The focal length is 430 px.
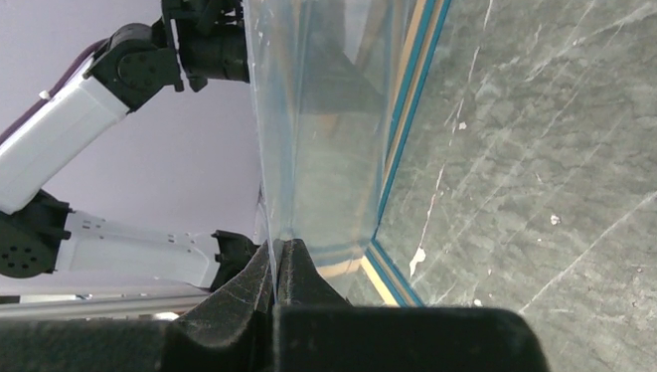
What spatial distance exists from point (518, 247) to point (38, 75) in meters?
0.757

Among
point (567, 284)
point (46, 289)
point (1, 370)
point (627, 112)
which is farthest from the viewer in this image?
point (46, 289)

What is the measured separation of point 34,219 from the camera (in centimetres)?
45.9

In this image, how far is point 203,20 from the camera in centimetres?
40.8

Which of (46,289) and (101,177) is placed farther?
(46,289)

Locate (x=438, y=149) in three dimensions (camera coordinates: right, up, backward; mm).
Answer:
(97, 32, -391)

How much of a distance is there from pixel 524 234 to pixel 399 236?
0.153 m

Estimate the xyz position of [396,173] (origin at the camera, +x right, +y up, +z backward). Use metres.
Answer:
(0.069, 0.013, -0.451)

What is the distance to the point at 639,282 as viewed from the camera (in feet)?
0.772

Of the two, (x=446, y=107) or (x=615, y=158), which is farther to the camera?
(x=446, y=107)

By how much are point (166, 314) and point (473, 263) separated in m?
0.744

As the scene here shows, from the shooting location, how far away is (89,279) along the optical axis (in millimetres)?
892

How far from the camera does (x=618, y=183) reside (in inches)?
9.73

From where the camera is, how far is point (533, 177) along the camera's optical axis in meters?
0.299

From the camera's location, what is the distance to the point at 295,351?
3.1 cm

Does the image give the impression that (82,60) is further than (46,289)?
No

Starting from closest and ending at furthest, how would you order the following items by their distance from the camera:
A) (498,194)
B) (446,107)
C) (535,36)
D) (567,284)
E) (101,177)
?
(567,284) < (535,36) < (498,194) < (446,107) < (101,177)

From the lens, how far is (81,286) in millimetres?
901

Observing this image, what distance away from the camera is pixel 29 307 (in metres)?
0.888

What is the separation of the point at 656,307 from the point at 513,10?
21.1 centimetres

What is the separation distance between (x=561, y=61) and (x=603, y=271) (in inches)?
5.17

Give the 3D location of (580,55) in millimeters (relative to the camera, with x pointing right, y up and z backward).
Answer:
(153, 79, -270)

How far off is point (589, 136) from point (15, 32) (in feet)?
2.582
